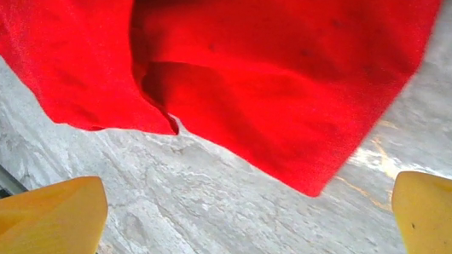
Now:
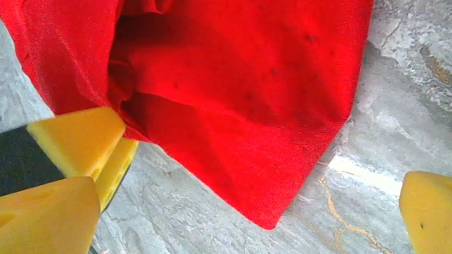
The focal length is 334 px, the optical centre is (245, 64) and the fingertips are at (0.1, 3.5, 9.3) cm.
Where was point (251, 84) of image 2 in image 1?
[305, 39]
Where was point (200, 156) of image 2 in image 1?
[231, 126]
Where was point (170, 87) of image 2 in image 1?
[204, 50]
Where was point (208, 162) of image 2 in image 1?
[241, 132]
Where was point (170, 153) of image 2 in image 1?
[191, 127]
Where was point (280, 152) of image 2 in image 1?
[339, 111]
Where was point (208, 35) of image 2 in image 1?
out of view
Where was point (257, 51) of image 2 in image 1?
[310, 3]
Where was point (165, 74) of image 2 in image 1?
[190, 38]
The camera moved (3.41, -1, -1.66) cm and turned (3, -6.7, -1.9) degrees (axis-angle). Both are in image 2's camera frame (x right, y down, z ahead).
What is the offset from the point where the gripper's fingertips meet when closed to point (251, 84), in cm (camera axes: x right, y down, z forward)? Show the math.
Same point in image 1: (305, 39)
Lens distortion: small
Corrected for the turn = (305, 39) rotated by (-3, 6.7, 1.9) degrees = (347, 59)
Parallax in x = 347 - 251 = 96 px
Pixels from centre = 347 - 245 = 102 px
Depth = (focal length * move right - pixels from centre * move ahead) / parallax = (334 * 3.41 - 102 * (-1.66)) / 96 = (1138.94 - (-169.32)) / 96 = 1308.26 / 96 = 13.6 cm
Right of the camera = (x - centre x) * depth / focal length = (251 - 245) * 13.6 / 334 = 0.2 cm
Down from the camera = (y - centre y) * depth / focal length = (84 - 64) * 13.6 / 334 = 0.8 cm
From the fingertips = (right, down, depth) - fingertips = (0.2, 0.8, 13.6) - (0.1, 3.5, 9.3) = (0.1, -2.7, 4.3) cm
Between the fingers? no
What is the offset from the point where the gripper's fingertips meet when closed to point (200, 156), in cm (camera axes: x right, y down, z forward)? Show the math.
Same point in image 1: (231, 126)
Lens distortion: small
Corrected for the turn = (231, 126) rotated by (-3, 6.7, 1.9) degrees = (268, 145)
Parallax in x = 268 - 200 = 68 px
Pixels from centre = 268 - 245 = 23 px
Depth = (focal length * move right - pixels from centre * move ahead) / parallax = (334 * 3.41 - 23 * (-1.66)) / 68 = (1138.94 - (-38.18)) / 68 = 1177.12 / 68 = 17.3 cm
Right of the camera = (x - centre x) * depth / focal length = (200 - 245) * 17.3 / 334 = -2.3 cm
Down from the camera = (y - centre y) * depth / focal length = (156 - 64) * 17.3 / 334 = 4.8 cm
From the fingertips = (right, down, depth) - fingertips = (-2.3, 4.8, 17.3) - (0.1, 3.5, 9.3) = (-2.4, 1.3, 8.0) cm
Between the fingers? no
